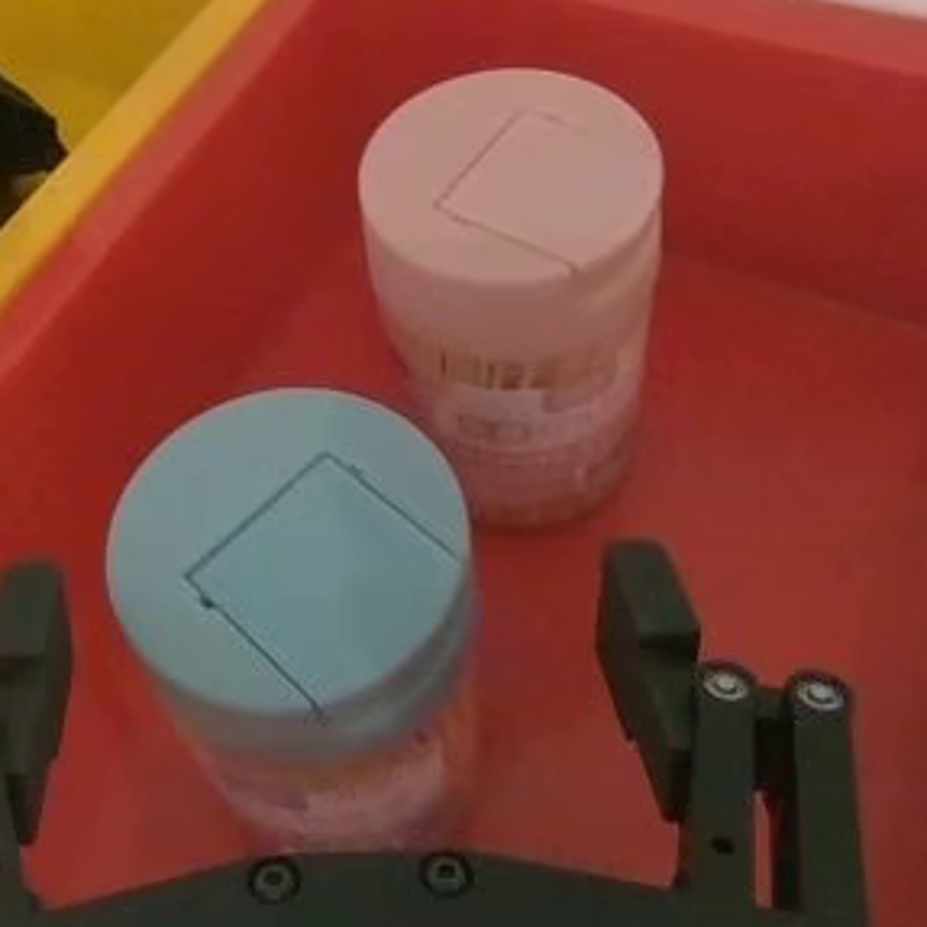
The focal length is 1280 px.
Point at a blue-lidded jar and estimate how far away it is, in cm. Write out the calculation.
Position in the image: (285, 573)
Opposite edges: (121, 620), (473, 620)
Size in the image = 473 − 121 = 352 px
Physical size ≈ 4.6 cm
Distance from the camera = focal length × physical size / size in the image = 1280 × 4.6 / 352 = 16.7 cm
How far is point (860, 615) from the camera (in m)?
0.23
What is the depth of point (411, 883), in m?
0.11
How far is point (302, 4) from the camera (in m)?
0.27
